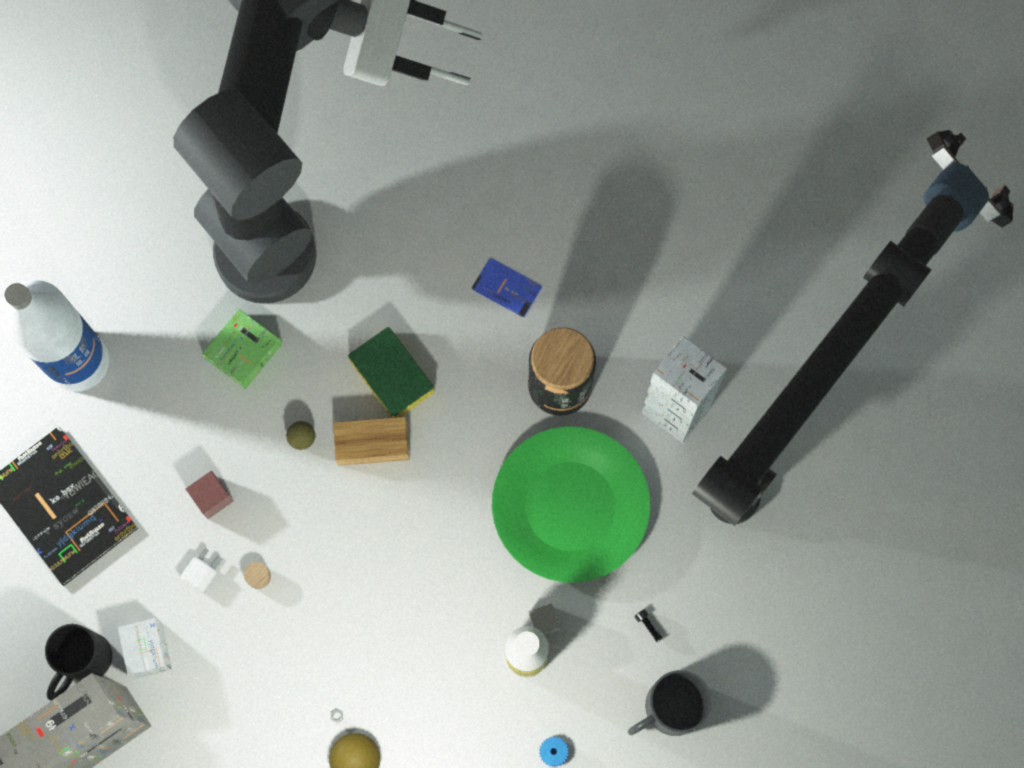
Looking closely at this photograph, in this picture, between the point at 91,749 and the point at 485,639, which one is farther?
the point at 485,639

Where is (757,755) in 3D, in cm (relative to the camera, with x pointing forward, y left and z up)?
(231.9, -32.3, -48.9)

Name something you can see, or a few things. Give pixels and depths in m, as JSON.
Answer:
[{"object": "mug", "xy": [676, 704], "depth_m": 2.332}, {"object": "cylinder", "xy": [257, 575], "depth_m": 2.357}]

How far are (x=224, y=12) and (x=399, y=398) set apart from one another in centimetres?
65.1

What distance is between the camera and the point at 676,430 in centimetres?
238.4

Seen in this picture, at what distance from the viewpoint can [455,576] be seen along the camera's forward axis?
237.9 centimetres

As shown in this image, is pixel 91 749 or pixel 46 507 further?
pixel 46 507

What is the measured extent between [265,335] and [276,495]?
22.2 centimetres

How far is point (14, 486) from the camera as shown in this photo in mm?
2400

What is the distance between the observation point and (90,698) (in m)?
2.141

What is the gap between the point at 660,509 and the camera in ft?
7.878

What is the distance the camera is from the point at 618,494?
240.0 centimetres

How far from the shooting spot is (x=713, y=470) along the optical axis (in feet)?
6.035

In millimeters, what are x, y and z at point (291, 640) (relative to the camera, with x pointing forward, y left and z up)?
(2358, 295, -343)

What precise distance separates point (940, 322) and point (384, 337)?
77.7 cm

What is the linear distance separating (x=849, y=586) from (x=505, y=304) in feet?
2.003

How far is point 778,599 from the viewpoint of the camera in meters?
2.370

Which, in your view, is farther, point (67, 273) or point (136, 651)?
point (67, 273)
